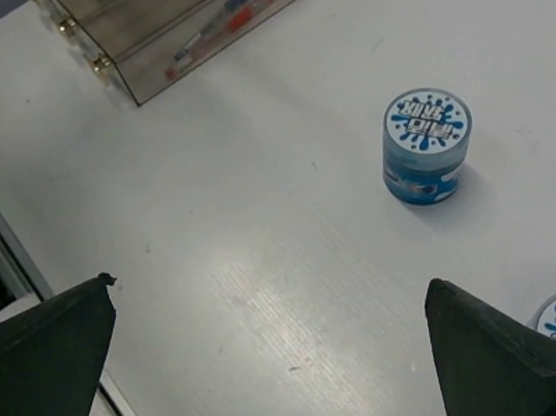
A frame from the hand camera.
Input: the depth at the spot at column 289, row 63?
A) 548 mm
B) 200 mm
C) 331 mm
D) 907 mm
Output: A) 548 mm
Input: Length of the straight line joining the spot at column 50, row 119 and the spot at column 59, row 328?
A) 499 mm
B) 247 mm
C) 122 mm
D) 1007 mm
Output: A) 499 mm
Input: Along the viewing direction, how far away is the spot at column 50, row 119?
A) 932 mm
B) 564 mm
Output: B) 564 mm
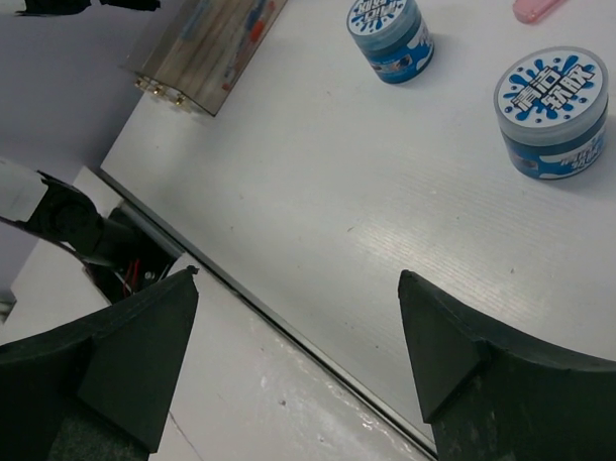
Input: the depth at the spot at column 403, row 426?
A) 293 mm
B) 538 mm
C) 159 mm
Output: A) 293 mm
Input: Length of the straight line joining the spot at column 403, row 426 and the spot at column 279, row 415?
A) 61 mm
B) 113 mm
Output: B) 113 mm
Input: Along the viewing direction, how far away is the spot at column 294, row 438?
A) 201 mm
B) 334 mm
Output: B) 334 mm
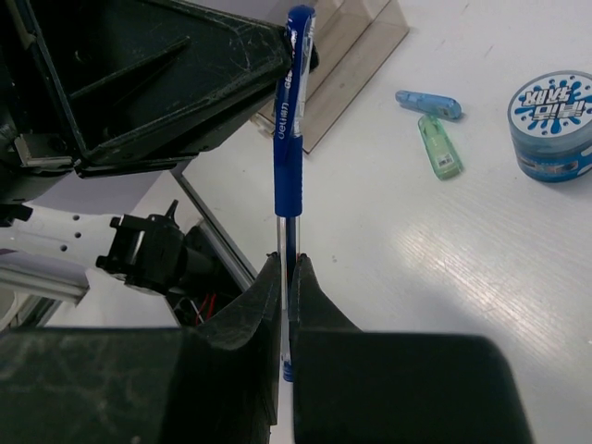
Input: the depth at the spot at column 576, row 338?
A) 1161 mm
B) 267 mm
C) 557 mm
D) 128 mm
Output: B) 267 mm
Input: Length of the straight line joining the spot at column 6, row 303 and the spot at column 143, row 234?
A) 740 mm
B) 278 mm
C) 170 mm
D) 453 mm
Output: A) 740 mm
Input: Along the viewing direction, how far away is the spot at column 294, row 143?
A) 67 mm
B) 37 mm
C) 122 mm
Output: C) 122 mm
